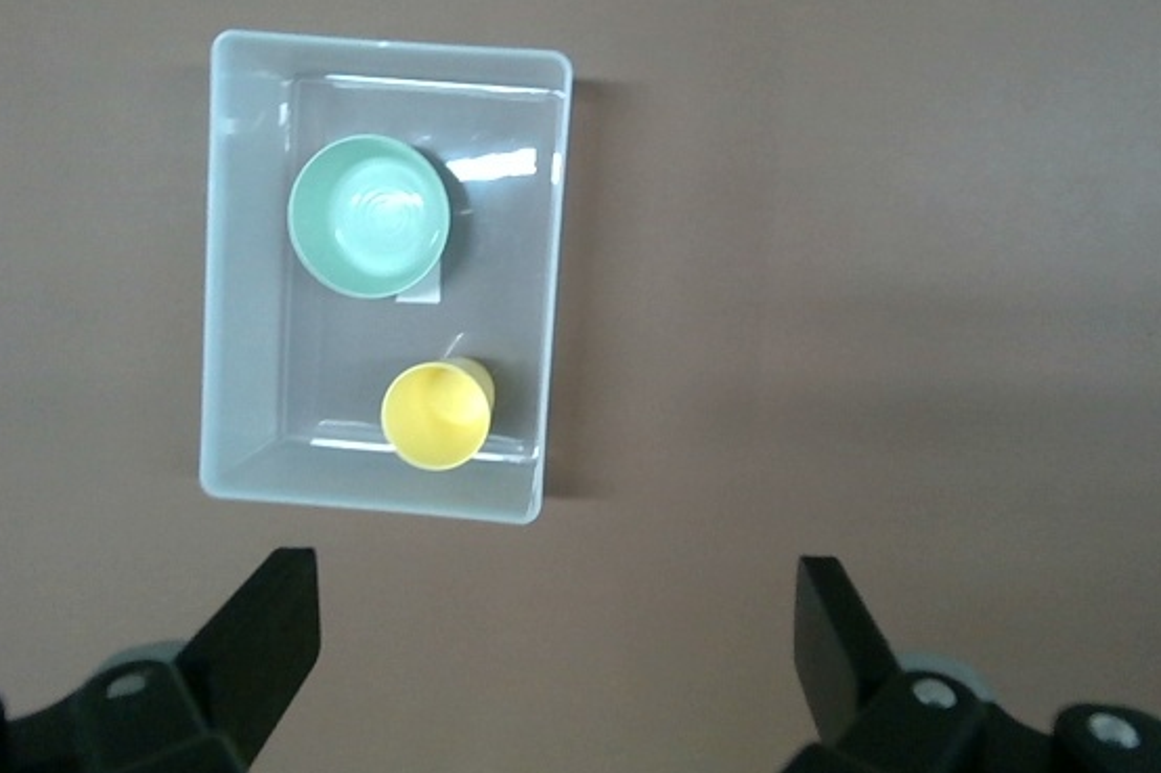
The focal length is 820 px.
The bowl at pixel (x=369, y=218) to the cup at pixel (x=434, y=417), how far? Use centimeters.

Somewhere around 17.4 cm.

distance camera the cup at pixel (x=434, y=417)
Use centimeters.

About 58.5 cm.

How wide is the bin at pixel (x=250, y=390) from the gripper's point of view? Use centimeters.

Close to 25.4 cm.

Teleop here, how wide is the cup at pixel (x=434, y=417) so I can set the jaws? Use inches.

Best guess: 3.0 in.

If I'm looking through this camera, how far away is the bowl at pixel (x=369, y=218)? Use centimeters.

The camera is 64.6 cm from the bowl at pixel (x=369, y=218).

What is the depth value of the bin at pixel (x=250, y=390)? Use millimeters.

I'd estimate 618 mm.

